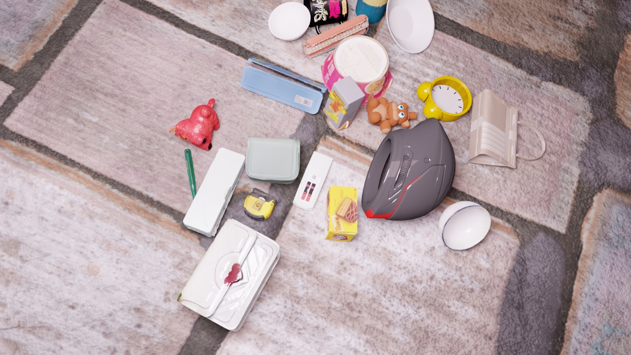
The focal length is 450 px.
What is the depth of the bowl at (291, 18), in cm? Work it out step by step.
Edge pixels: (268, 21), (310, 21)
Real size ≈ 10.9 cm
Size in the image = 310 − 268 = 42 px
Distance from the camera = focal length × real size / size in the image = 450 × 10.9 / 42 = 116.8 cm
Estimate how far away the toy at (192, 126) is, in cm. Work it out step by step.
Edge pixels: (213, 98), (191, 143)
Real size ≈ 11.7 cm
Size in the image = √((213 − 191)² + (143 − 98)²) = 50 px
Distance from the camera = focal length × real size / size in the image = 450 × 11.7 / 50 = 105.3 cm
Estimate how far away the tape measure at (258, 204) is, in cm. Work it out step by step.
Edge pixels: (245, 198), (272, 212)
Real size ≈ 6.8 cm
Size in the image = √((272 − 245)² + (212 − 198)²) = 30 px
Distance from the camera = focal length × real size / size in the image = 450 × 6.8 / 30 = 102.0 cm
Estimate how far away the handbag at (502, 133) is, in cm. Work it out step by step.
Edge pixels: (491, 90), (491, 165)
Real size ≈ 18.7 cm
Size in the image = 165 − 90 = 75 px
Distance from the camera = focal length × real size / size in the image = 450 × 18.7 / 75 = 112.2 cm
